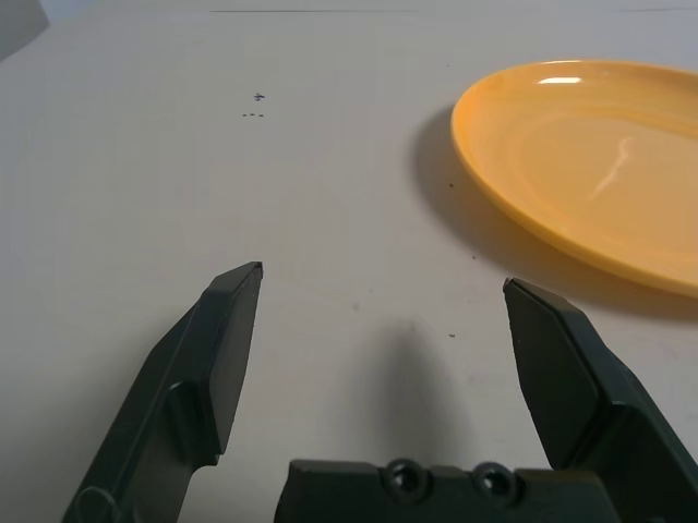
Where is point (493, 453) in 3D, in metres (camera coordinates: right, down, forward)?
(0.043, 0.057, 0.128)

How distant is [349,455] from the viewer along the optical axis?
0.132 metres

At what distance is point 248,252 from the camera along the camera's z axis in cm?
19.3

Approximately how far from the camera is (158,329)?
0.554 feet

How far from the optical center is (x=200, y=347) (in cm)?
8.5

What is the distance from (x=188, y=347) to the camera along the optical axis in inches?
3.33

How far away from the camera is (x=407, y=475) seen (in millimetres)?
61

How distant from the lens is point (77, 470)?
13.6 cm

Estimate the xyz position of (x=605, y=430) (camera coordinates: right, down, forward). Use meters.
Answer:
(0.048, 0.031, 0.080)

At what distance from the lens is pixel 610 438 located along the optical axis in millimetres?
80

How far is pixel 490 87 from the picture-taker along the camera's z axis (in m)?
0.244

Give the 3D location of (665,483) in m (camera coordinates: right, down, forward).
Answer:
(0.051, 0.035, 0.069)
